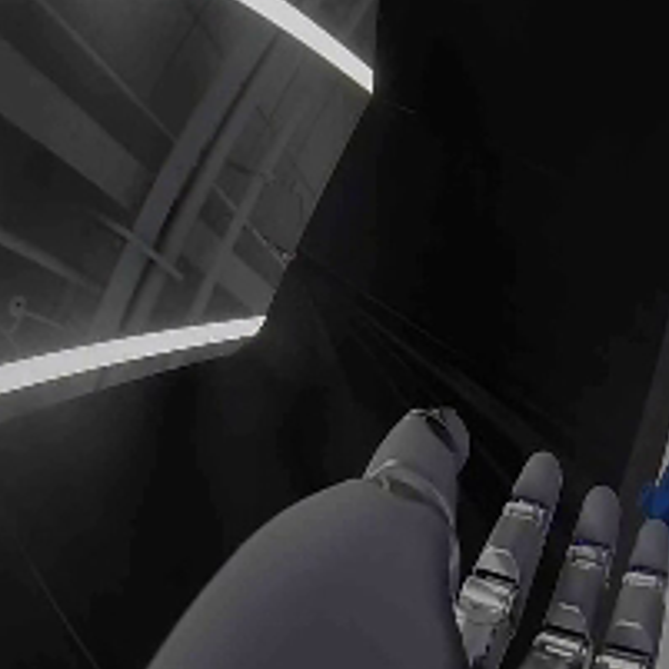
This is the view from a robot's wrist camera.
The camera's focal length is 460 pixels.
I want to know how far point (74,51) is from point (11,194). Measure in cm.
63.0 cm
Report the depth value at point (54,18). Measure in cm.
185.8 cm
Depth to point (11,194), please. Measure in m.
1.856 m
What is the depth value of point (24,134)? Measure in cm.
184.2 cm
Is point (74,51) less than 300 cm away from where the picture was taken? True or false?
True
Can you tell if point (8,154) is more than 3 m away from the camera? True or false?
False
